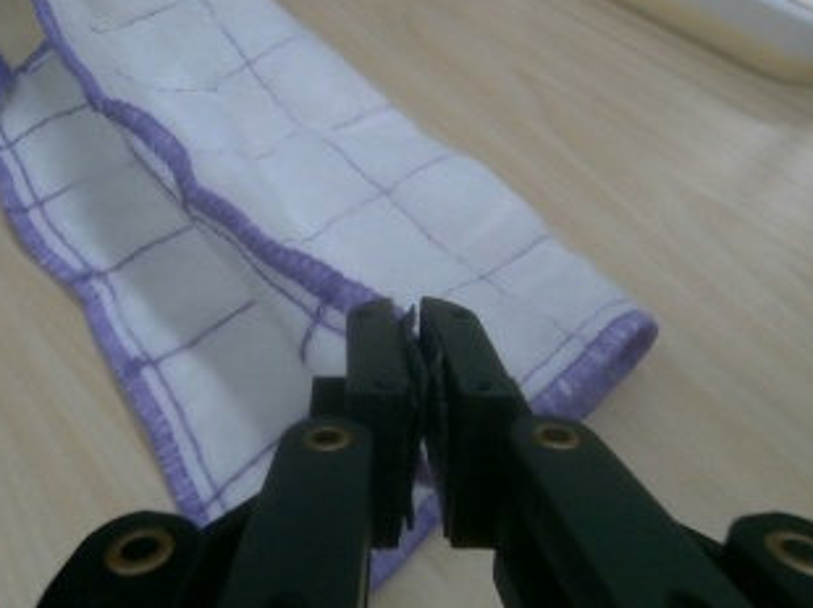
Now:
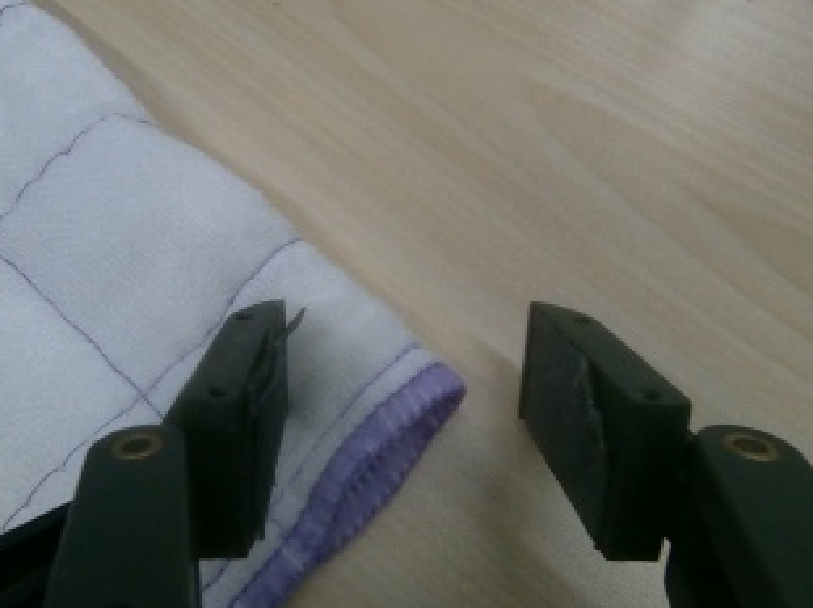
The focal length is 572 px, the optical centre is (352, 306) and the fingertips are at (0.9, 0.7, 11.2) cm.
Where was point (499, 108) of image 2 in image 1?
[658, 198]
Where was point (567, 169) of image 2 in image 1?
[704, 241]
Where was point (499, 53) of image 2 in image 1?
[660, 163]
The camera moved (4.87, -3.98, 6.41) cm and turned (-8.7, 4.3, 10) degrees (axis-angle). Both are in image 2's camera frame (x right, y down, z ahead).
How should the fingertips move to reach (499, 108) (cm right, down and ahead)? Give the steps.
Same point in image 1: (658, 198)
Lens distortion: small
With the camera's turn undone = (658, 198) rotated by (8.7, -4.3, -10) degrees = (587, 61)
Shift in x = 587 - 499 = 88 px
Pixels from centre = 587 - 352 = 235 px
Depth = (focal length * move right - pixels from centre * move ahead) / shift = (572 * 4.87 - 235 * 6.41) / 88 = (2785.64 - 1506.35) / 88 = 1279.29 / 88 = 14.5 cm
Right of the camera = (x - centre x) * depth / focal length = (499 - 352) * 14.5 / 572 = 3.7 cm
Down from the camera = (y - centre y) * depth / focal length = (108 - 306) * 14.5 / 572 = -5.0 cm
Offset = (right, down, depth) - fingertips = (3.7, -5.0, 14.5) - (0.9, 0.7, 11.2) = (2.8, -5.7, 3.3) cm
Would closing now pinch that exact spot? no
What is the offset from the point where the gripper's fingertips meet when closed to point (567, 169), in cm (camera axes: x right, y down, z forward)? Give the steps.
Same point in image 1: (704, 241)
Lens distortion: small
With the camera's turn undone = (704, 241) rotated by (8.7, -4.3, -10) degrees = (635, 99)
Shift in y = 99 - 169 = -70 px
Pixels from centre = 99 - 306 = -207 px
Depth = (focal length * move down - pixels from centre * move ahead) / shift = (572 * (-3.98) - (-207) * 6.41) / (-70) = (-2276.56 - (-1326.87)) / (-70) = -949.69 / (-70) = 13.6 cm
Right of the camera = (x - centre x) * depth / focal length = (567 - 352) * 13.6 / 572 = 5.1 cm
Down from the camera = (y - centre y) * depth / focal length = (169 - 306) * 13.6 / 572 = -3.3 cm
Offset = (right, down, depth) - fingertips = (5.1, -3.3, 13.6) - (0.9, 0.7, 11.2) = (4.2, -4.0, 2.4) cm
Would closing now pinch that exact spot? no
